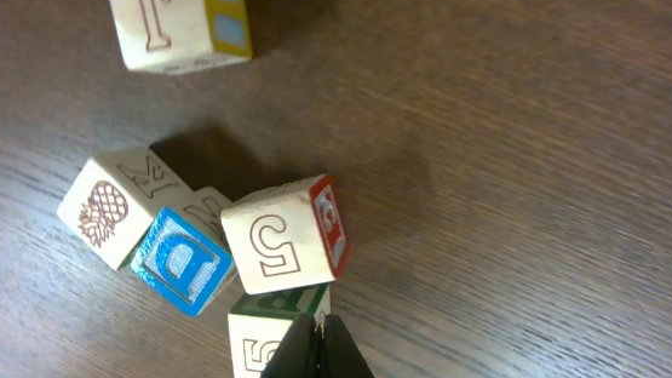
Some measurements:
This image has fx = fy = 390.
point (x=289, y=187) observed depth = 13 cm
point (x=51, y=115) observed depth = 16 cm
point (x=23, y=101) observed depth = 16 cm
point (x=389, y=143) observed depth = 14 cm
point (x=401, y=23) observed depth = 13 cm
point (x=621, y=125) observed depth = 12 cm
